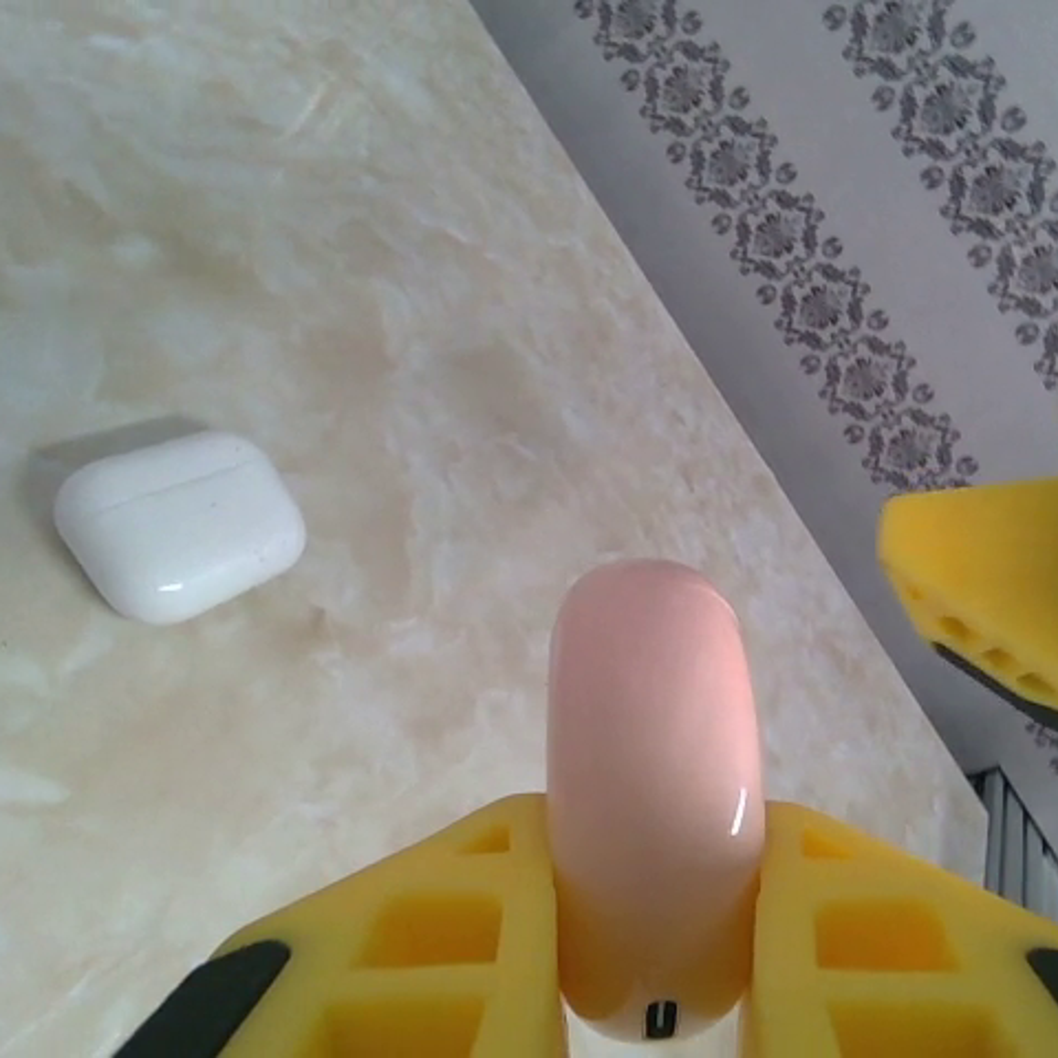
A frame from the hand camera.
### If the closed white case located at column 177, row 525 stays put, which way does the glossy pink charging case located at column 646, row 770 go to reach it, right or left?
Left

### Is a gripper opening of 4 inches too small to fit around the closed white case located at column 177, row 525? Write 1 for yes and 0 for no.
0

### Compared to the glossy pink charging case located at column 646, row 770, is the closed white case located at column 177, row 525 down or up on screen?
Up

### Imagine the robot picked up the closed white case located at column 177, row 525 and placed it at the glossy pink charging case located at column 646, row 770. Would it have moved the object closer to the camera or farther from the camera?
Closer

